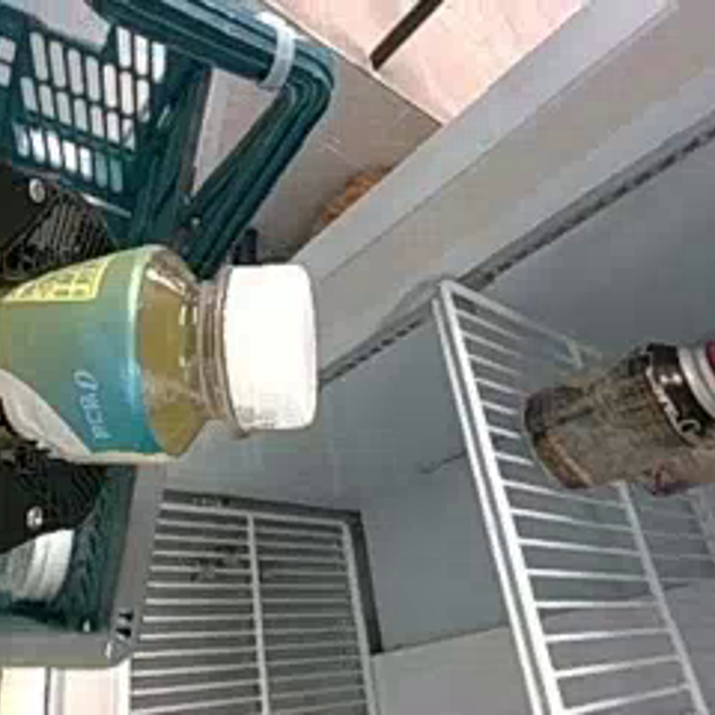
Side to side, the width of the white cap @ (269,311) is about 2 cm.
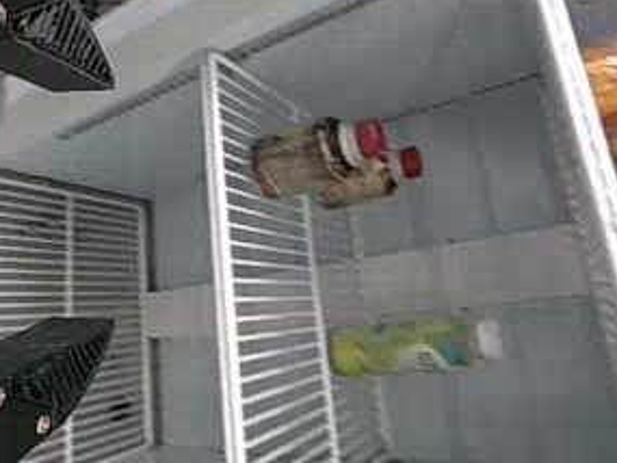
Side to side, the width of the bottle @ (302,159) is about 6 cm.
